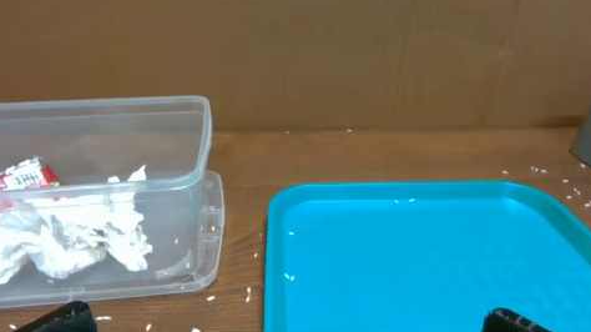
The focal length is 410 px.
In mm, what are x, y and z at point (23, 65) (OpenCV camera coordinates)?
(-380, -140, 561)

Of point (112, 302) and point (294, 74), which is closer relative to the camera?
point (112, 302)

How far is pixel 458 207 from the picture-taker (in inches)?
17.21

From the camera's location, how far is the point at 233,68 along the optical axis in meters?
0.579

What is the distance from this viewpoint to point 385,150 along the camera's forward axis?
1.870 ft

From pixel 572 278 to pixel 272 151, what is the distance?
367 mm

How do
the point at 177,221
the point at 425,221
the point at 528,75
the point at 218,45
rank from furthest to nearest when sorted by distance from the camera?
the point at 528,75 > the point at 218,45 > the point at 425,221 > the point at 177,221

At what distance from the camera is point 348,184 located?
1.487ft

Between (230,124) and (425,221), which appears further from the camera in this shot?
(230,124)

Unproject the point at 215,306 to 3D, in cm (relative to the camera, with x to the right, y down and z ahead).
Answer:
(-6.3, 11.1, 31.4)

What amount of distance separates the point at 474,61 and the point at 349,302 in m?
0.434

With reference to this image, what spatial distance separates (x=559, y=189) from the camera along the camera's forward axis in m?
0.480

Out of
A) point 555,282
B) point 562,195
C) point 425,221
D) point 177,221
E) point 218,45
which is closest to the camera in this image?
point 177,221

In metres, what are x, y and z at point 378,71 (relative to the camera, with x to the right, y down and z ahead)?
(0.119, -0.136, 0.591)

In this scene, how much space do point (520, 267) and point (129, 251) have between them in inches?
13.29

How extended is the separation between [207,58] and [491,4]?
39.5 centimetres

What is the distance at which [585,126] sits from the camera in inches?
21.44

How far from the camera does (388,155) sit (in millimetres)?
554

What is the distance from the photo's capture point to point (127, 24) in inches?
21.36

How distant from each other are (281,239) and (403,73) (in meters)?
0.338

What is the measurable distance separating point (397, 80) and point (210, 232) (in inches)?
14.34

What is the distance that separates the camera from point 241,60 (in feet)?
1.885

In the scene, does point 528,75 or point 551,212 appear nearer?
point 551,212
